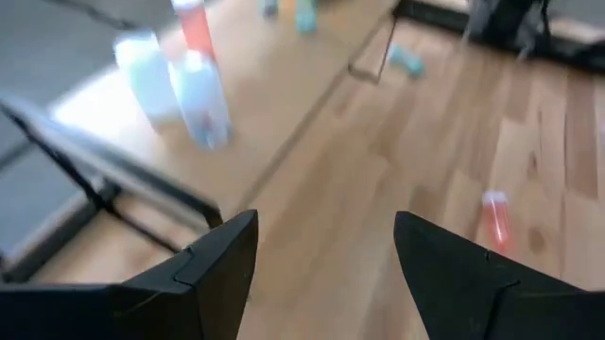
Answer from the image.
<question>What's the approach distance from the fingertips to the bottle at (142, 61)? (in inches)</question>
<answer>5.0 in</answer>
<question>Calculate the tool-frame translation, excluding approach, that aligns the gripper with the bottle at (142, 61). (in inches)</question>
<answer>4.8 in left and 2.2 in up</answer>
